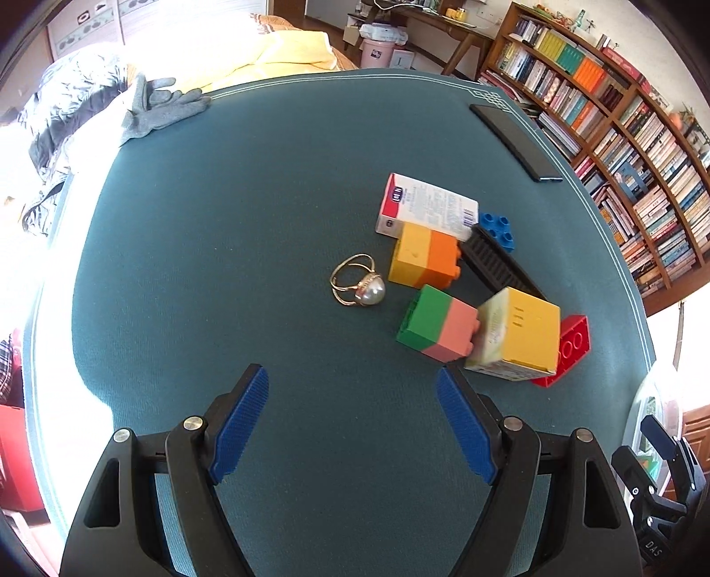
How far away from the viewer does the point at (503,412) sit?
=> The point at (503,412) sits 6.3 inches from the camera.
Estimate the camera's range to the point at (374,101).
=> The distance from the camera to the point at (374,101) comes out to 11.1 inches.
How far are the yellow box at pixel (517,333) and the green table at pixel (222,266) from each other?
=> Straight-line distance, the yellow box at pixel (517,333) to the green table at pixel (222,266): 7.8 inches.
